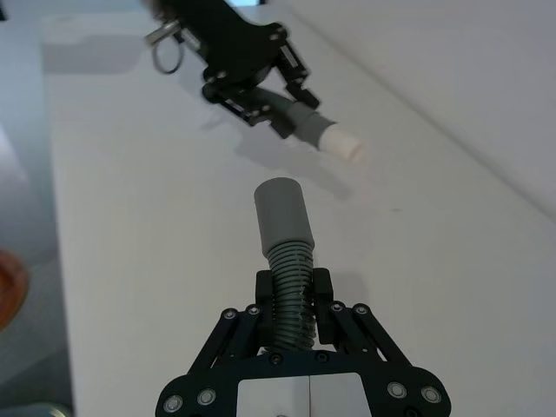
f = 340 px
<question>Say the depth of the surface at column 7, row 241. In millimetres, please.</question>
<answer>Depth: 1069 millimetres.</answer>
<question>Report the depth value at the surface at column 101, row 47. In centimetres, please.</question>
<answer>50.2 centimetres from the camera.</answer>
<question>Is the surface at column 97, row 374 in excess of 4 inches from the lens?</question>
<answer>Yes</answer>
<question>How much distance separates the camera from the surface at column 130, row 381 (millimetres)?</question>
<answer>225 millimetres from the camera.</answer>
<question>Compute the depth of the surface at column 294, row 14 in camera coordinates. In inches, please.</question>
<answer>About 27.7 inches from the camera.</answer>
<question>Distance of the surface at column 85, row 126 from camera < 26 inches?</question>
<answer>Yes</answer>
